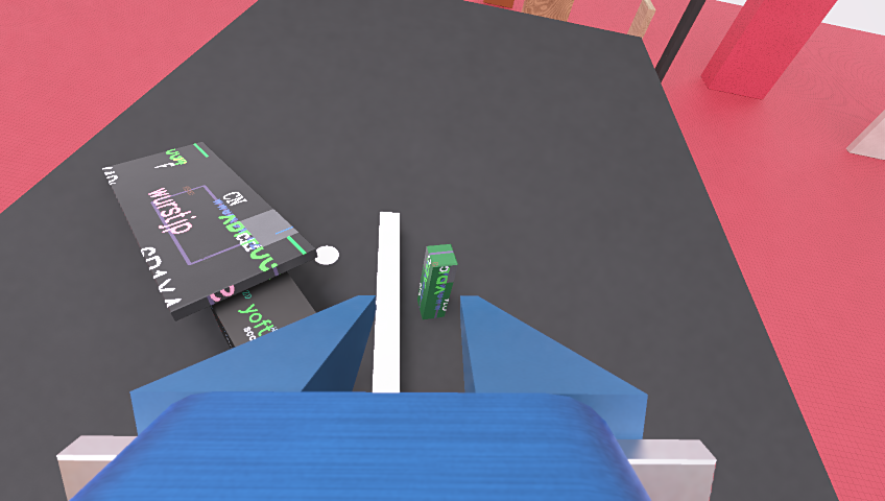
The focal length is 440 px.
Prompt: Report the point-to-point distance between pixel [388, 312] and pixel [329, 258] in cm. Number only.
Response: 7.7

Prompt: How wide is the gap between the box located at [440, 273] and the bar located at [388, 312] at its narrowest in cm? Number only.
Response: 1.4

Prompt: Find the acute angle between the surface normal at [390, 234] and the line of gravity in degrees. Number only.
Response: 0

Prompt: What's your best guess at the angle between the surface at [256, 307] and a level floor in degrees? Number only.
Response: 0

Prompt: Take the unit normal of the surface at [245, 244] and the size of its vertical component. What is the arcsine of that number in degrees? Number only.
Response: 74

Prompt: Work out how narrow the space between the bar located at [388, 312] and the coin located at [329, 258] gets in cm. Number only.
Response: 2.9

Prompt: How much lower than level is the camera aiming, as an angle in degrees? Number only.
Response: 48

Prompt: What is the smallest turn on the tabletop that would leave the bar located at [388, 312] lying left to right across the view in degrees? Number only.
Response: 86

